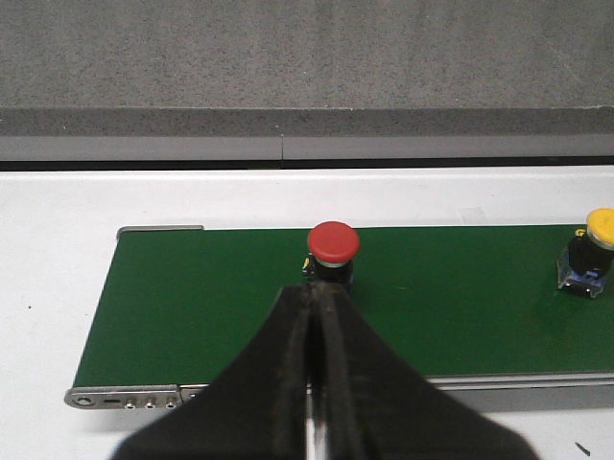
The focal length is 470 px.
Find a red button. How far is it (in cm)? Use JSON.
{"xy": [333, 241], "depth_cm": 36.0}
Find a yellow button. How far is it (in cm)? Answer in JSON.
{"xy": [600, 220], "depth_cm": 37.9}
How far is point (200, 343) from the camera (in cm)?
36.4
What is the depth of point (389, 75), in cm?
59.8
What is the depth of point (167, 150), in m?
0.59
